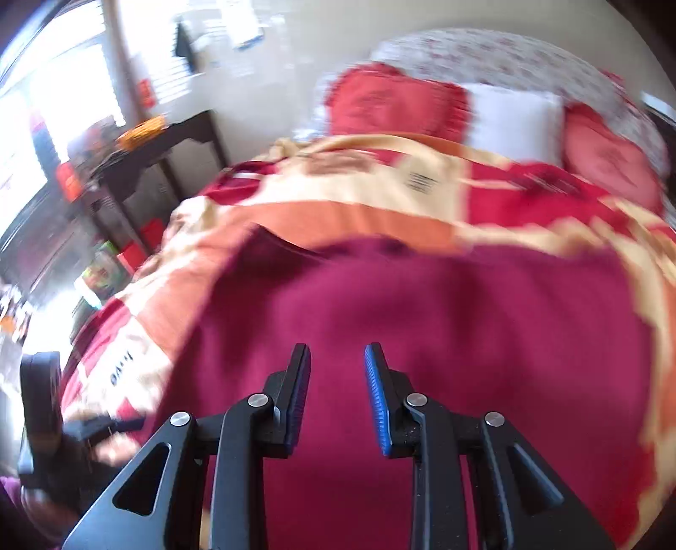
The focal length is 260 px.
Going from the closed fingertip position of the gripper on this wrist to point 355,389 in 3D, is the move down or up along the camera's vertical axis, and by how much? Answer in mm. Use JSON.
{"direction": "down", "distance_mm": 28}

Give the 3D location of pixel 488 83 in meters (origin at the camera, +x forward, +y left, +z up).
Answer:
(0.479, -0.425, 0.568)

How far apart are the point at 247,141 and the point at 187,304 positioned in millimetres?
1484

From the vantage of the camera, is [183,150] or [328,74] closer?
[328,74]

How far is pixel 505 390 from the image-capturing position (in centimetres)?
12.0

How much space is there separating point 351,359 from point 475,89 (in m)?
0.73

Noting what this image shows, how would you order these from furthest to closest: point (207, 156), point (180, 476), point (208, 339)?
point (207, 156) → point (208, 339) → point (180, 476)

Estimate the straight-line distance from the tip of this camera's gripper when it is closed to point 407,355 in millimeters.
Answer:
45

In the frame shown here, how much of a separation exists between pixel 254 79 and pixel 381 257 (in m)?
1.45

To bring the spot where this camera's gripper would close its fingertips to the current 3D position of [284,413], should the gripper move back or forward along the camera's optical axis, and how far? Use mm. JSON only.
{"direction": "back", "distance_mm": 57}

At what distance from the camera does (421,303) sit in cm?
15.9

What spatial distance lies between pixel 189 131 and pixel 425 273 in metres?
1.69

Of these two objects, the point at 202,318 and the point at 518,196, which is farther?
the point at 518,196

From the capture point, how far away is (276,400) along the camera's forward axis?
0.08m

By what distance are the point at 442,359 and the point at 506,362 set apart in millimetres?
42

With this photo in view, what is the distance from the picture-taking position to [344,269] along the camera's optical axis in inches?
7.73

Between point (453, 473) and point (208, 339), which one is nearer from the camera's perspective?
point (453, 473)

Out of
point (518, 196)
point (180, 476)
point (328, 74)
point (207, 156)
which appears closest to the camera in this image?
point (180, 476)

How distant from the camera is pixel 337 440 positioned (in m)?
0.14

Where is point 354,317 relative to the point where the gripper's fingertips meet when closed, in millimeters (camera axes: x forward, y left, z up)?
(47, -10, 14)

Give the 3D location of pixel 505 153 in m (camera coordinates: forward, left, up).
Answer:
(0.452, -0.381, 0.299)

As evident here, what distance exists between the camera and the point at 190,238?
342 millimetres

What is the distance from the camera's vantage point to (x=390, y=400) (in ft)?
0.25

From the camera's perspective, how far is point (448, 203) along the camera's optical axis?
26.9 centimetres

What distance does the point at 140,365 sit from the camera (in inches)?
9.09

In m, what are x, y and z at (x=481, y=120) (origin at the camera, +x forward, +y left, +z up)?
(0.465, -0.341, 0.393)

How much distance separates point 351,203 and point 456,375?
0.21m
